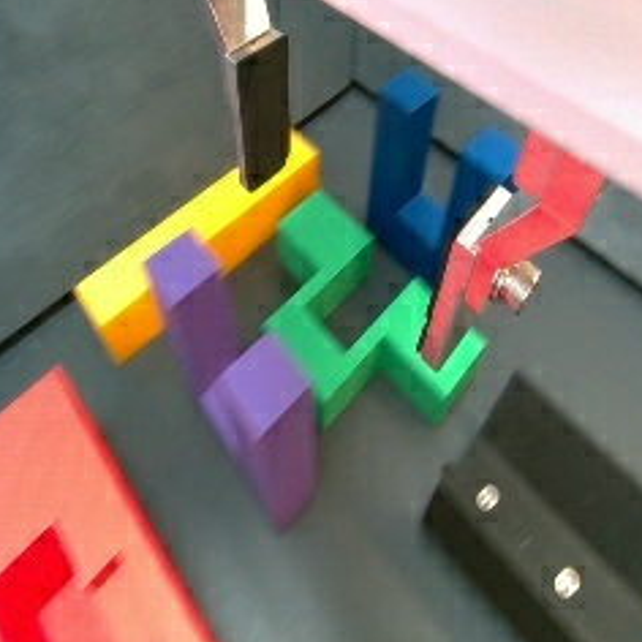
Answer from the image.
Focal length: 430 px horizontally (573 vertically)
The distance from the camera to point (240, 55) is 12.4 centimetres.
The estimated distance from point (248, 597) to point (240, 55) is 20.9 centimetres.
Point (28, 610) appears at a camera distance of 21.7 centimetres.
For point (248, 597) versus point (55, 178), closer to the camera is point (248, 597).
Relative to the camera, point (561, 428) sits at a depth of 24.9 centimetres.
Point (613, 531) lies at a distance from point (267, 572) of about 19.5 centimetres.
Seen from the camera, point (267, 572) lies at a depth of 24.3 centimetres.
